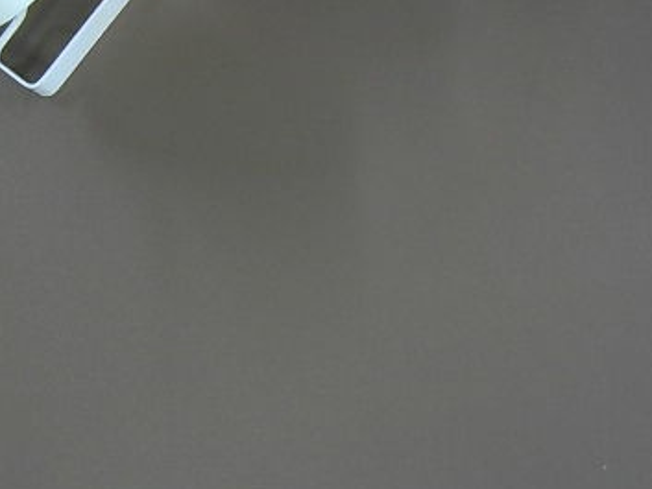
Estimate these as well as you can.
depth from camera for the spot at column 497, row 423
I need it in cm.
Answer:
About 32.3cm.
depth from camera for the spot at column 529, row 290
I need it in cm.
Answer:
About 32.6cm.
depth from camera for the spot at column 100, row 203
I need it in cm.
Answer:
About 35.3cm.
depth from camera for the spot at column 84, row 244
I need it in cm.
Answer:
About 35.2cm.
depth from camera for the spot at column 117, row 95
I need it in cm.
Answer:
About 35.7cm.
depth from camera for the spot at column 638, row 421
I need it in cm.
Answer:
About 31.6cm.
